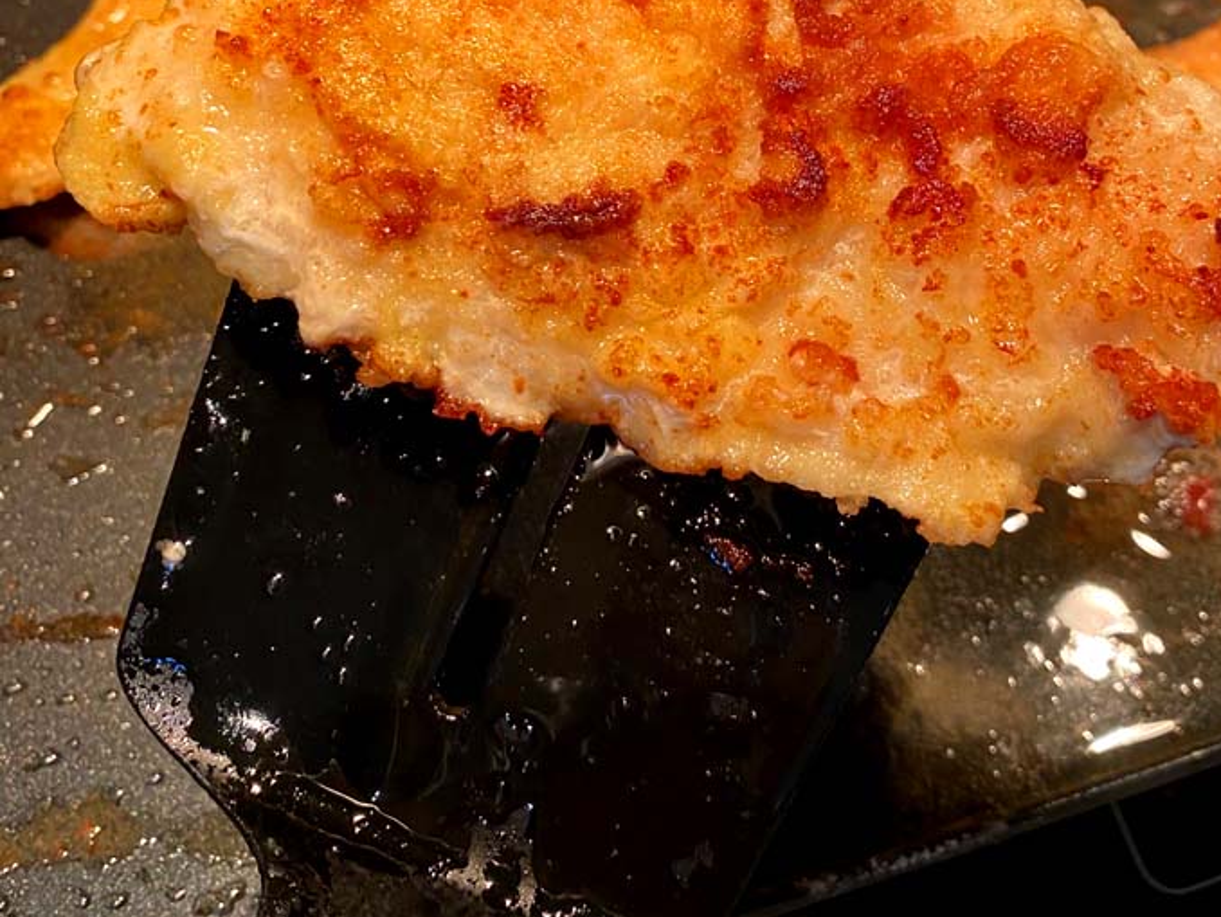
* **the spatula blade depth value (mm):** 288
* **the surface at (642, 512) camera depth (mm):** 287
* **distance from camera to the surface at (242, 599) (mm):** 288
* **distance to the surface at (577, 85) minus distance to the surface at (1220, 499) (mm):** -86
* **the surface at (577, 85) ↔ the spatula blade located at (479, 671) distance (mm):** 73
